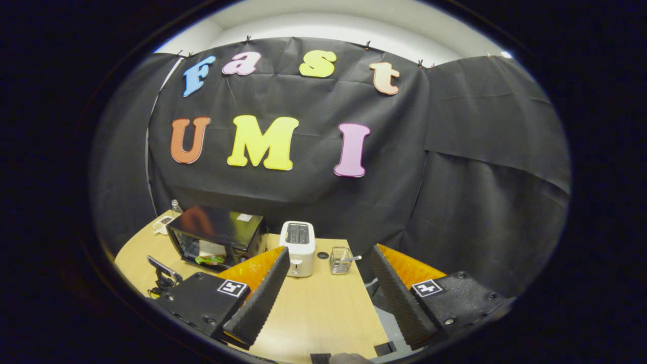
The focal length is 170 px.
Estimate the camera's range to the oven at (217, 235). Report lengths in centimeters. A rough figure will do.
42cm
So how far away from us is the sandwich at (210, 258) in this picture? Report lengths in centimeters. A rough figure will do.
44cm
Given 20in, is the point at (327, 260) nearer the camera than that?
no
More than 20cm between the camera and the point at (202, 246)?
yes
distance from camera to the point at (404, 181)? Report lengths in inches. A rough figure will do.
34in
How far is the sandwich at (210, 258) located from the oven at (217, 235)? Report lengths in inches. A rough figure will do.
6in
